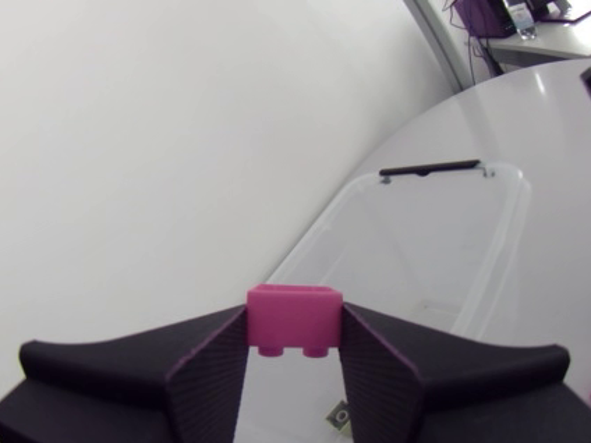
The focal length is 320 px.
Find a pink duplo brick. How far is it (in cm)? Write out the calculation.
Position in the image: (293, 311)
Opposite edges: (293, 345), (295, 285)
Span in the image = √((295 − 293)² + (345 − 285)²) = 60 px
Physical span ≈ 2.1 cm
Distance = focal length × physical span / span in the image = 320 × 2.1 / 60 = 11.2 cm
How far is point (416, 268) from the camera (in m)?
0.35
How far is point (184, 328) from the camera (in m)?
0.07
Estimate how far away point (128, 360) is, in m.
0.04
